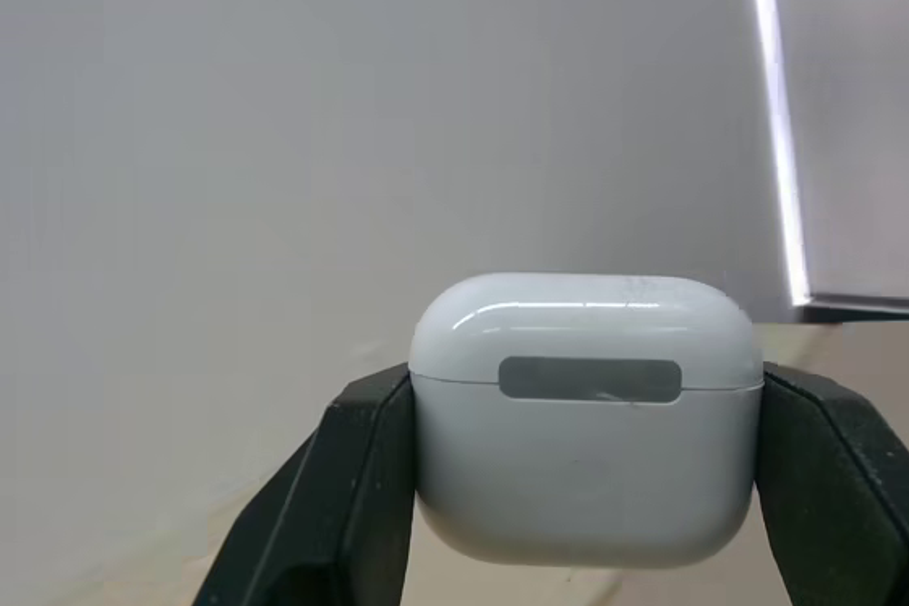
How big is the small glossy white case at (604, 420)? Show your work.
Physical span ≈ 4.6 cm
Edge pixels: (417, 415), (755, 425)
Span in pixels = √((755 − 417)² + (425 − 415)²) = 338 px
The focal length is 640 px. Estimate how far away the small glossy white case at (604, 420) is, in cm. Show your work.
Distance from the camera = focal length × physical span / span in pixels = 640 × 4.6 / 338 = 8.7 cm
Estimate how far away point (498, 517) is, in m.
0.089
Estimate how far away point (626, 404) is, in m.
0.085
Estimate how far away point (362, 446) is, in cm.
7.2
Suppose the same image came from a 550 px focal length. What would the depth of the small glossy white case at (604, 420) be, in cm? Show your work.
Distance from the camera = focal length × physical span / span in pixels = 550 × 4.6 / 338 = 7.5 cm
